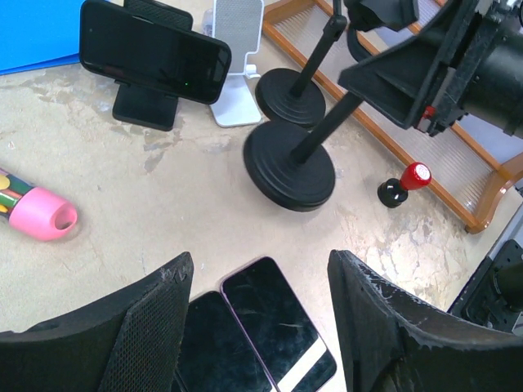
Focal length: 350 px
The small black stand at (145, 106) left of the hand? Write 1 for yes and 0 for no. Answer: 1
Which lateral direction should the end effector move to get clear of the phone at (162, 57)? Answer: Right
